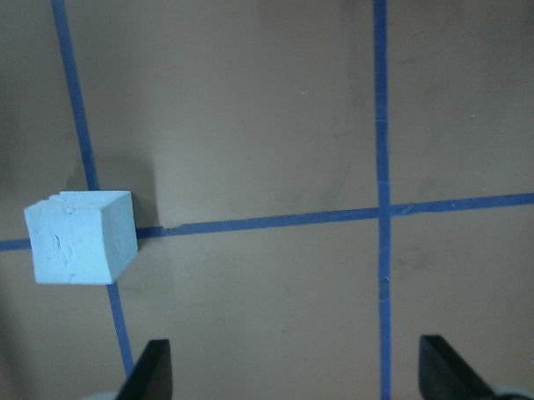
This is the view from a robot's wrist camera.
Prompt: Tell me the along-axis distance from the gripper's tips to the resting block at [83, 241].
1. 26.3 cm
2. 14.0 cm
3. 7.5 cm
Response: 2

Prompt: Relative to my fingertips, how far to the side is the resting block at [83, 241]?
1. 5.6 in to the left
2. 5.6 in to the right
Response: 1

